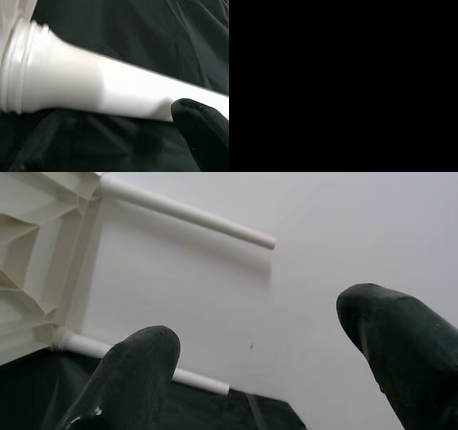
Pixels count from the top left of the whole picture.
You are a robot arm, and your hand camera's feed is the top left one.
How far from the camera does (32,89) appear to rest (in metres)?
0.073

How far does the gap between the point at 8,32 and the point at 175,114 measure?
0.091 m

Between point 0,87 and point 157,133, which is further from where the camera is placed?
point 157,133

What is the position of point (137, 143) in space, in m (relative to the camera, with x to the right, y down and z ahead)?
(0.017, 0.043, 0.121)

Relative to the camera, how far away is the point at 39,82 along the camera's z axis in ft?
0.241

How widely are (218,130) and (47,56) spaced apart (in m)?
0.077

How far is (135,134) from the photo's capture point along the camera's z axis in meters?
0.123

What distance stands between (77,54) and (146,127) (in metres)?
0.079

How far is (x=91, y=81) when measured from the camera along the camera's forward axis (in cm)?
8.7

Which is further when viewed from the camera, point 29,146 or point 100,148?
point 100,148

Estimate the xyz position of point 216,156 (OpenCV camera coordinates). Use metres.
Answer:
(0.040, 0.028, 0.064)

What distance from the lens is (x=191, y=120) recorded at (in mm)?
79

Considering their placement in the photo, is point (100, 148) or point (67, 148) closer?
point (67, 148)

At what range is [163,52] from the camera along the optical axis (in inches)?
7.52

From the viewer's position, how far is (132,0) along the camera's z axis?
21.0 centimetres

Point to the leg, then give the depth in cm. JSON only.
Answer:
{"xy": [102, 88], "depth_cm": 9.1}

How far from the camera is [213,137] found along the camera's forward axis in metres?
0.066

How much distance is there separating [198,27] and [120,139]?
0.256m
